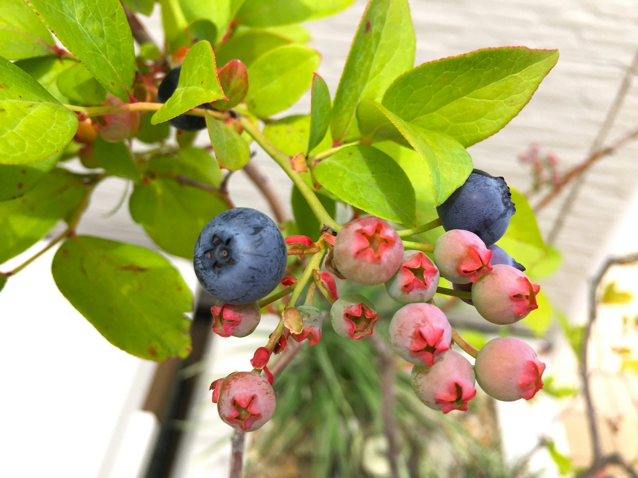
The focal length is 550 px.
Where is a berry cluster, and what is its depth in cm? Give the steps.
Pixel: (406, 279)
Edges: (201, 284), (533, 299)
Span in pixels = sqrt((533 - 201)^2 + (299 - 284)^2) = 332 px
True span ≈ 5.2 cm
Depth = focal length * true span / span in pixels = 550 * 5.2 / 332 = 8.6 cm
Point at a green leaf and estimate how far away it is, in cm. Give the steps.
Pixel: (470, 91)
Edges: (390, 110), (557, 60)
Span in pixels = sqrt((557 - 390)^2 + (110 - 60)^2) = 174 px
True span ≈ 2.9 cm
Depth = focal length * true span / span in pixels = 550 * 2.9 / 174 = 9.2 cm
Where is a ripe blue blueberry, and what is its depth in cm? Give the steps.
Pixel: (240, 256)
Edges: (224, 301), (255, 210)
Span in pixels = sqrt((255 - 224)^2 + (301 - 210)^2) = 96 px
True span ≈ 1.5 cm
Depth = focal length * true span / span in pixels = 550 * 1.5 / 96 = 8.6 cm
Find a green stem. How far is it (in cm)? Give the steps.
Pixel: (290, 173)
Edges: (242, 116), (337, 229)
Span in pixels = sqrt((337 - 242)^2 + (229 - 116)^2) = 148 px
True span ≈ 2.6 cm
Depth = focal length * true span / span in pixels = 550 * 2.6 / 148 = 9.7 cm
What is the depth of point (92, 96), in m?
0.10
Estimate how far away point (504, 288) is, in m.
0.08
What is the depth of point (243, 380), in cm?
8.5
